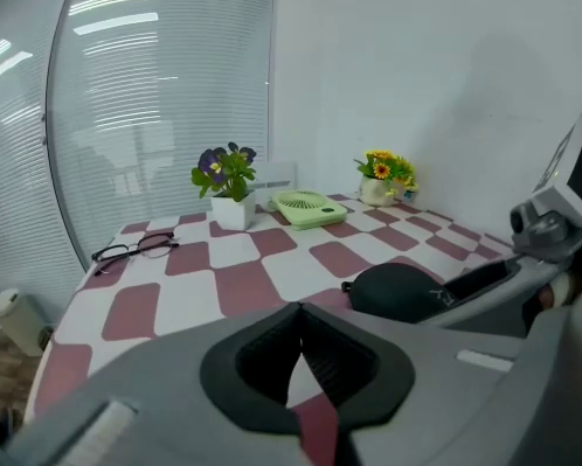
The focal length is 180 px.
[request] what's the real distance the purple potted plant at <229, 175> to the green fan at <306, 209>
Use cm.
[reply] My estimate is 15.9 cm.
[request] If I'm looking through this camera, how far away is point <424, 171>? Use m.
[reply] Roughly 0.434 m from the viewpoint.
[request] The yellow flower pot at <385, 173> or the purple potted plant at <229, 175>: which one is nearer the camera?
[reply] Going with the purple potted plant.
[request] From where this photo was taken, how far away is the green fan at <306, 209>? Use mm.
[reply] 346 mm or so.
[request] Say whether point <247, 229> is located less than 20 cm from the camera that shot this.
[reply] no
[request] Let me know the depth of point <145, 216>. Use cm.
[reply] Somewhere near 69.4 cm.
